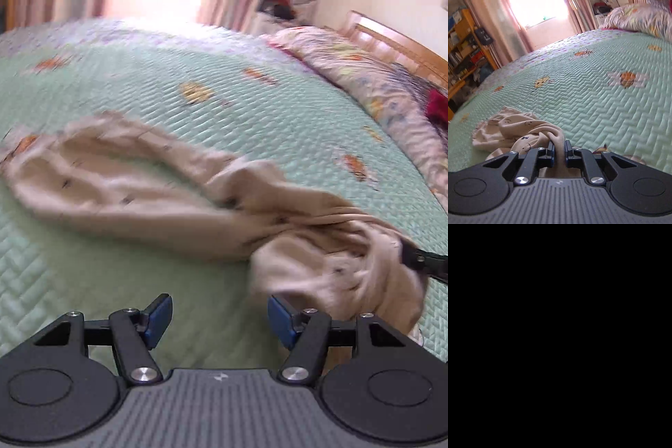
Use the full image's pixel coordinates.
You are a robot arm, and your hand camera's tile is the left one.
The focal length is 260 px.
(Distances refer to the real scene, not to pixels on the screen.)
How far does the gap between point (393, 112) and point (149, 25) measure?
3.751 feet

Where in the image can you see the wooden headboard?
[424, 66]

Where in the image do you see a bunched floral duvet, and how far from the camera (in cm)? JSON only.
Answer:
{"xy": [372, 79], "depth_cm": 80.2}

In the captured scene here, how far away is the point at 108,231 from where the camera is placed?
0.221 m

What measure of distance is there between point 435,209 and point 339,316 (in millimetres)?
627

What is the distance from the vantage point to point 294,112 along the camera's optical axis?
0.556 metres

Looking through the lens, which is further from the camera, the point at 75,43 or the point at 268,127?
the point at 75,43

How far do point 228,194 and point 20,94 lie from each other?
0.470 metres

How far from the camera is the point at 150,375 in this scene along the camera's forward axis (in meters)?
0.060

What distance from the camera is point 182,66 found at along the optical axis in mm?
564

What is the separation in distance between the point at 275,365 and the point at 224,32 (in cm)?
155.7

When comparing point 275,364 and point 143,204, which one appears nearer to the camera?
point 275,364

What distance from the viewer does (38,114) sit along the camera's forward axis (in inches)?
12.23

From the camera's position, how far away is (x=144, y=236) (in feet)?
0.741

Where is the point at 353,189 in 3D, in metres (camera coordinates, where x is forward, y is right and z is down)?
(0.416, 0.231, -0.064)

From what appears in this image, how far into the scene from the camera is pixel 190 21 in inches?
71.48

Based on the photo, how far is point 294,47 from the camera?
3.815 feet

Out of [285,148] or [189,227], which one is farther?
[285,148]

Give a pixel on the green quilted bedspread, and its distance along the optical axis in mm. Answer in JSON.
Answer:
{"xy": [28, 293], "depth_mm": 164}

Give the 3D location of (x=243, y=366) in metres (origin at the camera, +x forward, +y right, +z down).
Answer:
(0.185, 0.016, 0.115)
